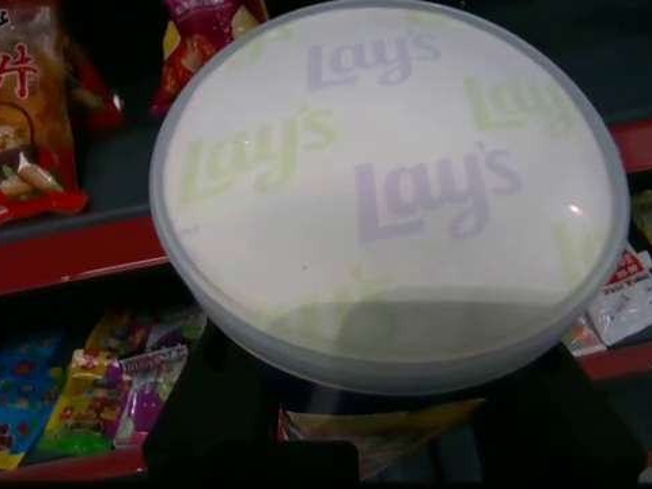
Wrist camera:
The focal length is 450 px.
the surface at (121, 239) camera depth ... 35.2cm
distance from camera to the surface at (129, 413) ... 66.7cm
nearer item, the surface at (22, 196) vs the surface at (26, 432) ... the surface at (22, 196)
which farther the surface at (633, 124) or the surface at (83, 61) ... the surface at (83, 61)
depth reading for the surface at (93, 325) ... 80.9cm
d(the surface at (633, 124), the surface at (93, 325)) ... 84.8cm
